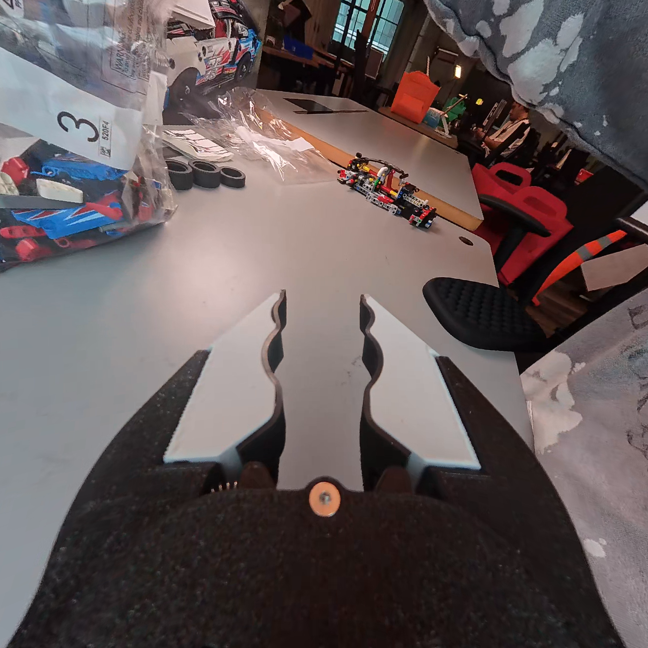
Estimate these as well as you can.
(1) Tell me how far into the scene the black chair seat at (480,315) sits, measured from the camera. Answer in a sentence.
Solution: The black chair seat at (480,315) is at a depth of 35.9 centimetres.
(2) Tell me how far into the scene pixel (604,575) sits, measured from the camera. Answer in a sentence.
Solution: Pixel (604,575) is at a depth of 16.5 centimetres.
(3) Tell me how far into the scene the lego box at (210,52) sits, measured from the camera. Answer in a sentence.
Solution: The lego box at (210,52) is at a depth of 48.9 centimetres.
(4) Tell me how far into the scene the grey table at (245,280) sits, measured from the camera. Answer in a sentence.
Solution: The grey table at (245,280) is at a depth of 29.1 centimetres.
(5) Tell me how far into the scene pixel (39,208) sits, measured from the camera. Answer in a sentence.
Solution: Pixel (39,208) is at a depth of 19.7 centimetres.
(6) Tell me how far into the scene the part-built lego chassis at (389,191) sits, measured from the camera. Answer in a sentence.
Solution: The part-built lego chassis at (389,191) is at a depth of 59.3 centimetres.
